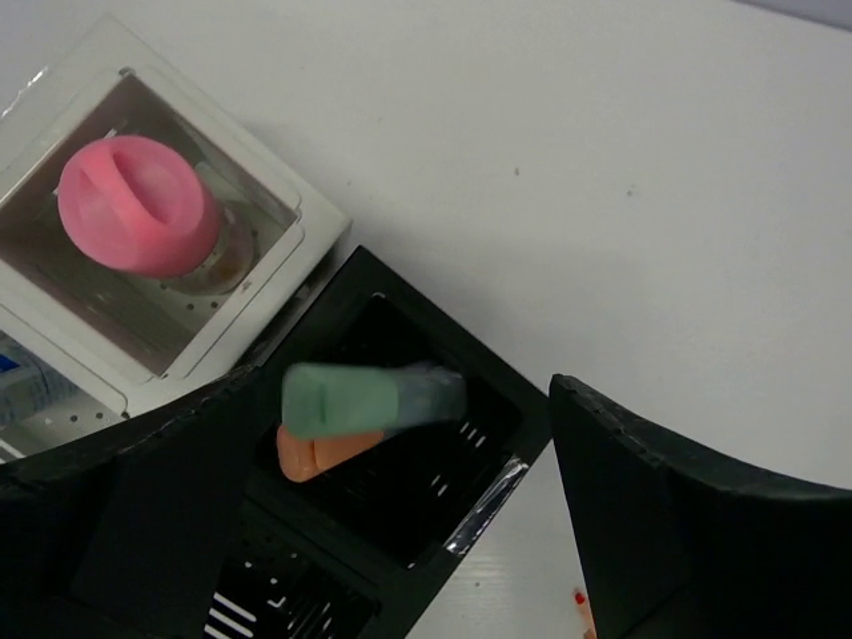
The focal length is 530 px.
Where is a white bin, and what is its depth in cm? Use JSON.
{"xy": [314, 220], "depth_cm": 18.6}
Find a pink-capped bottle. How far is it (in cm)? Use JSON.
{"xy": [137, 207], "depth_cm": 15.0}
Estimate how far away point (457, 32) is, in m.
0.326
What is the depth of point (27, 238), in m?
0.181
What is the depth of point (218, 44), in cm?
30.0
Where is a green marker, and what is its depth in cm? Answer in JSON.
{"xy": [358, 398], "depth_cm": 18.1}
